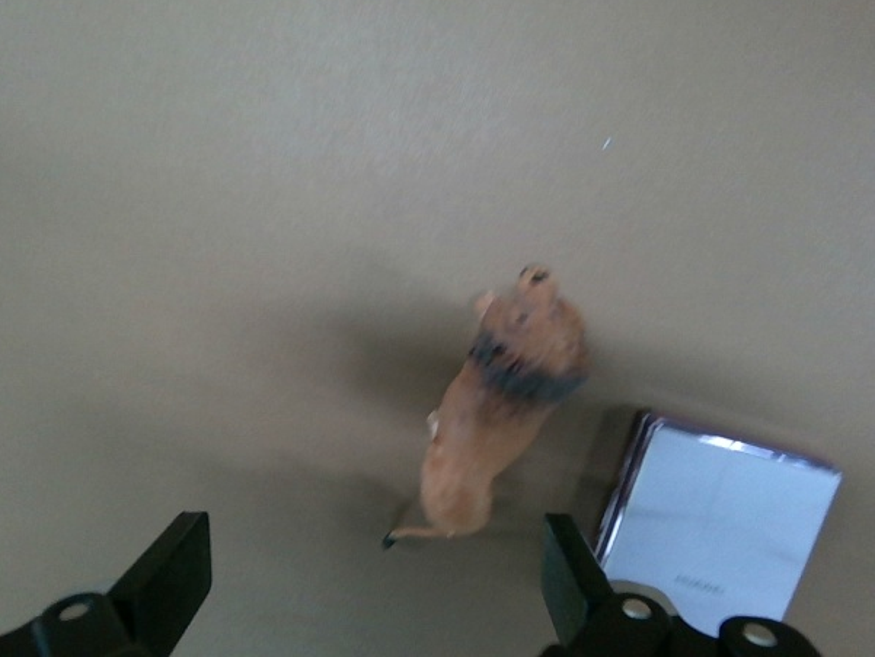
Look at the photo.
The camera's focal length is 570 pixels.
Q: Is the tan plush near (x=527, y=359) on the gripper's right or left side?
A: right
